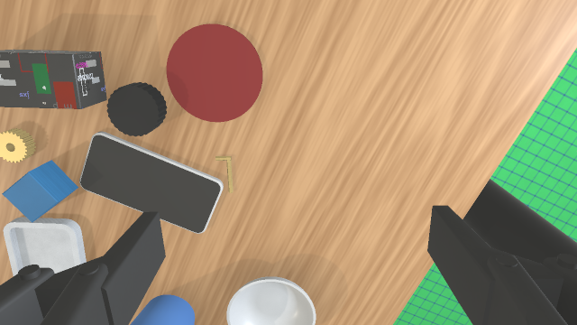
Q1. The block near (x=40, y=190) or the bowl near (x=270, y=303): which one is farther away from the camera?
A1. It would be the bowl.

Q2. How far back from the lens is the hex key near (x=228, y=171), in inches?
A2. The hex key near (x=228, y=171) sits about 15.9in away.

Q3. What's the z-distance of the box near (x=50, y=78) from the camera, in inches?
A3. 13.0in or so.

